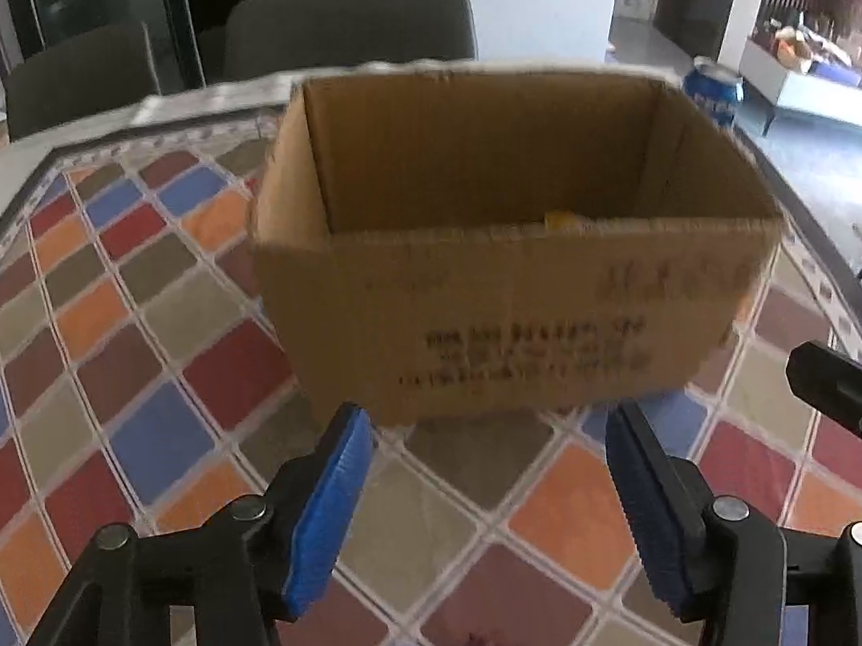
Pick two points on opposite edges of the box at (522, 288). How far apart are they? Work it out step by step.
Real size ≈ 19.7 cm
Opposite edges: (499, 71), (535, 407)
Apparent size = sqrt((535 - 499)^2 + (407 - 71)^2) = 338 px
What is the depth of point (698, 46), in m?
2.74
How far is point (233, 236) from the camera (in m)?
0.38
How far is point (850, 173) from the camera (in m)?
1.95
